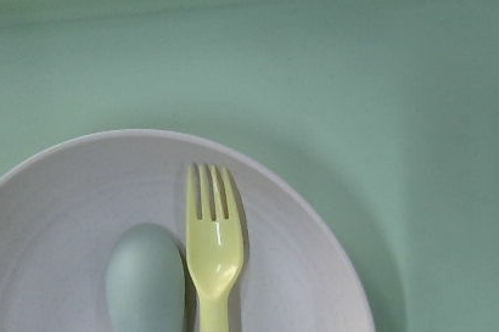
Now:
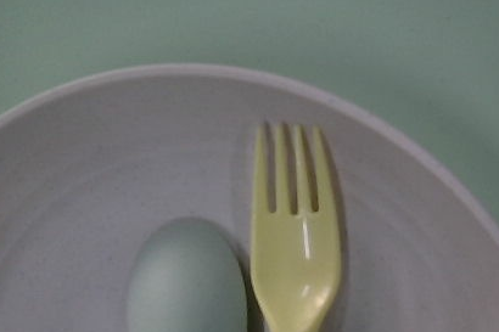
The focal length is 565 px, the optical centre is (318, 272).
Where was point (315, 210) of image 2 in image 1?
[226, 218]
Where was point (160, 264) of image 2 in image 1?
[127, 253]
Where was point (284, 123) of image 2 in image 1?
[205, 164]
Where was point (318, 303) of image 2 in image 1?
[229, 277]
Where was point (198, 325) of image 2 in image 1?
[152, 291]
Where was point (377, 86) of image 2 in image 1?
[268, 140]
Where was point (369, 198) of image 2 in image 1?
[260, 210]
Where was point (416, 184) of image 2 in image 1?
[284, 201]
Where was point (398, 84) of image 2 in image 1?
[281, 139]
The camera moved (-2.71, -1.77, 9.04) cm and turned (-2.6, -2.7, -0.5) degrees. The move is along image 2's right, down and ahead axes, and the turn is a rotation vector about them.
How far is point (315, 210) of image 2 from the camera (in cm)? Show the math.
Same point in image 1: (226, 218)
Lens distortion: small
Corrected for the turn = (226, 218) rotated by (2.6, 2.7, 0.5) degrees = (253, 192)
Shift in x = 253 - 315 = -62 px
Pixels from centre = 253 - 318 = -65 px
Depth = (focal length · move right - pixels from centre · move ahead) / shift = (565 · (-2.71) - (-65) · 9.04) / (-62) = (-1531.15 - (-587.6)) / (-62) = -943.55 / (-62) = 15.2 cm
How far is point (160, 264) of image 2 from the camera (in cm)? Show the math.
Same point in image 1: (127, 253)
Lens distortion: small
Corrected for the turn = (127, 253) rotated by (2.6, 2.7, 0.5) degrees = (156, 226)
Shift in y = 226 - 264 = -38 px
Pixels from centre = 226 - 272 = -46 px
Depth = (focal length · move down - pixels from centre · move ahead) / shift = (565 · (-1.77) - (-46) · 9.04) / (-38) = (-1000.05 - (-415.84)) / (-38) = -584.21 / (-38) = 15.4 cm
